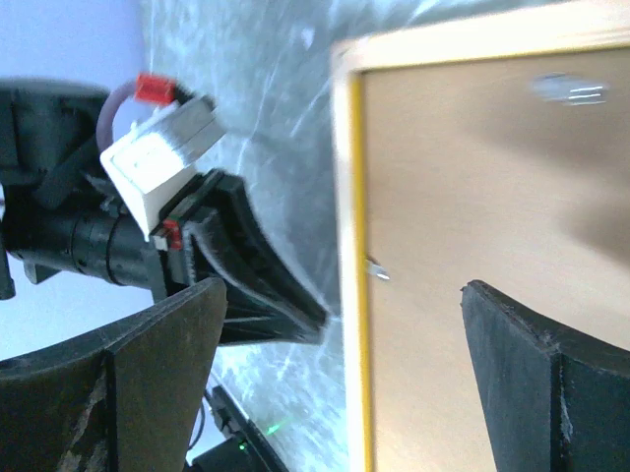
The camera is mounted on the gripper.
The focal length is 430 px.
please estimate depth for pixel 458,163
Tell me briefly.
About 20.0 centimetres.
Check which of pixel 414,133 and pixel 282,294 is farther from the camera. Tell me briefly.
Probably pixel 282,294.
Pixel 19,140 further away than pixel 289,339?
No
